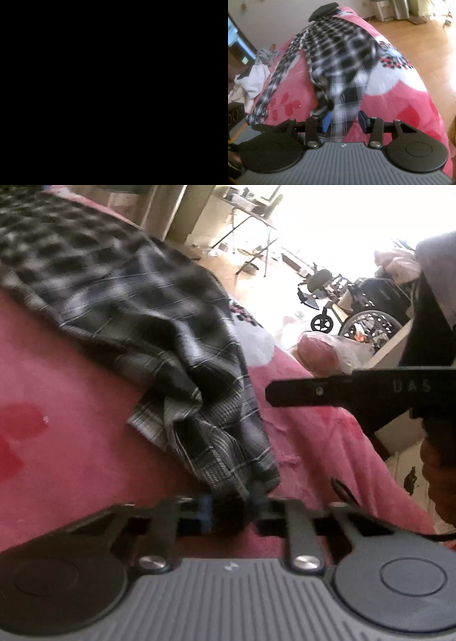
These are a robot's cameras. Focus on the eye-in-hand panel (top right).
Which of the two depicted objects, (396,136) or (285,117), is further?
(285,117)

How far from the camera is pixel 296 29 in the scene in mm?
1529

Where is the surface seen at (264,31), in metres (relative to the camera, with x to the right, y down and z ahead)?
(-1.519, -1.131, 1.366)

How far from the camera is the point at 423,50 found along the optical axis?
2.774 ft

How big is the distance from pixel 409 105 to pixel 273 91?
53.6cm

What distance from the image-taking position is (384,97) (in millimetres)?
210

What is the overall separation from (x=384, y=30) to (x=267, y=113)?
1.624 meters

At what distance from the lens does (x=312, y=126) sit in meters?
0.078

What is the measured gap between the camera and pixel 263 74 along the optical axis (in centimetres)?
53.3

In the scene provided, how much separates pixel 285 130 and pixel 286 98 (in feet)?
1.141

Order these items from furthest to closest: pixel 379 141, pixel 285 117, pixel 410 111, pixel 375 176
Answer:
pixel 285 117
pixel 410 111
pixel 379 141
pixel 375 176

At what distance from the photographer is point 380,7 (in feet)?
3.801

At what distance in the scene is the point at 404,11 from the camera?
104.9 centimetres

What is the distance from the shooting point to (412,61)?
83.5 centimetres

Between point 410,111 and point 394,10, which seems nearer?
point 410,111

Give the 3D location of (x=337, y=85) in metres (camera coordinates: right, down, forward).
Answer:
(-0.016, -0.012, 0.276)

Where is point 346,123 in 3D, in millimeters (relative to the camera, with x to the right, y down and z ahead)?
(6, 68, 211)

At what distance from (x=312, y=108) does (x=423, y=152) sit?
0.900 ft

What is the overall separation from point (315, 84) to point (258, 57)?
68.1 cm

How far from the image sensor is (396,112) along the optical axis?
0.185 metres

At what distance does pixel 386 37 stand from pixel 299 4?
1466 mm

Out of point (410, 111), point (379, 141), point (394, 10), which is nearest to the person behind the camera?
point (379, 141)
